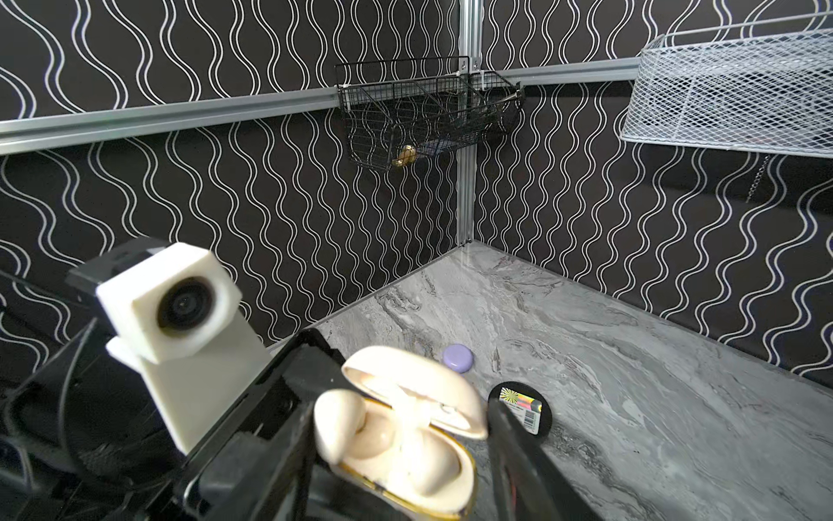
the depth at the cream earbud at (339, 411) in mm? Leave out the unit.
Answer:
88
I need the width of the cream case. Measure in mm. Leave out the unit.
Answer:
47
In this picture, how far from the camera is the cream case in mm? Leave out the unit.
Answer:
95
